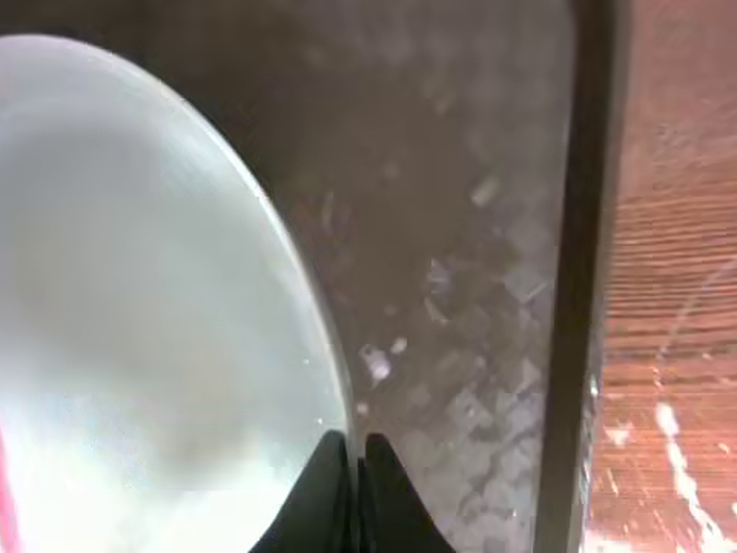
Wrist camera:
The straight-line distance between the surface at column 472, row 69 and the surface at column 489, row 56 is 0.8 cm.
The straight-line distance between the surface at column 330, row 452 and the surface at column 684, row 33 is 18.5 cm.
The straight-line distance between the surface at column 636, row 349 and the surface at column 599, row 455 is 4.2 cm.
